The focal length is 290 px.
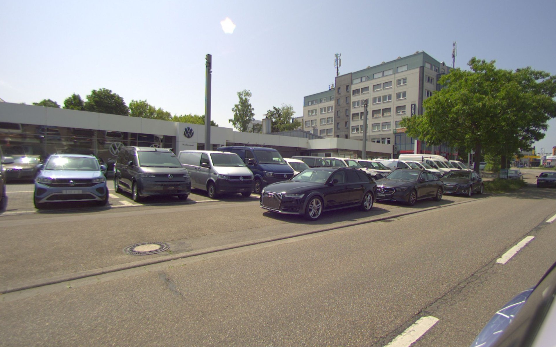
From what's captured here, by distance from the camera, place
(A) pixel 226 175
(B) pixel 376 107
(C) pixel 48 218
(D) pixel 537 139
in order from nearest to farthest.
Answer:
(C) pixel 48 218 < (A) pixel 226 175 < (D) pixel 537 139 < (B) pixel 376 107

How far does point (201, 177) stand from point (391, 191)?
8.01 meters

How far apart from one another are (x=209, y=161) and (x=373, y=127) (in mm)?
62241

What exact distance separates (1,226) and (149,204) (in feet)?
12.4

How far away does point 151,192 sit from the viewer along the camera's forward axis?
31.8 ft

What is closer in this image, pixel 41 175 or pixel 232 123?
pixel 41 175

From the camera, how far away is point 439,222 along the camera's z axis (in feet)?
27.8

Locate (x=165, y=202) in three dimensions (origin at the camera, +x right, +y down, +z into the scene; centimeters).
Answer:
(-404, 99, 1033)

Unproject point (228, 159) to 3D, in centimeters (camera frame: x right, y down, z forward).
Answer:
(-218, -60, 1260)

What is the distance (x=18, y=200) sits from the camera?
31.1ft

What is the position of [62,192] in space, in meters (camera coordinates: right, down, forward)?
(-5.75, 0.48, 7.61)

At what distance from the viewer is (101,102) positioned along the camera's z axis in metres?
59.0

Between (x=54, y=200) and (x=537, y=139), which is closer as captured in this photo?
(x=54, y=200)

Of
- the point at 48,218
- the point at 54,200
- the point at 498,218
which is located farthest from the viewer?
the point at 498,218

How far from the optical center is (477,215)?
9805mm

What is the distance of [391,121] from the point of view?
64.2 m

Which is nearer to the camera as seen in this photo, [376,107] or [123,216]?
[123,216]

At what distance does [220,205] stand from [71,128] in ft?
54.0

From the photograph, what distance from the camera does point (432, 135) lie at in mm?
20893

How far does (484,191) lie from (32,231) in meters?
22.6

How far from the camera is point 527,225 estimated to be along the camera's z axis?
26.2 ft

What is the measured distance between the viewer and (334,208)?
29.1 feet

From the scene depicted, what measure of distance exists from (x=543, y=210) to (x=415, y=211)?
5.02m
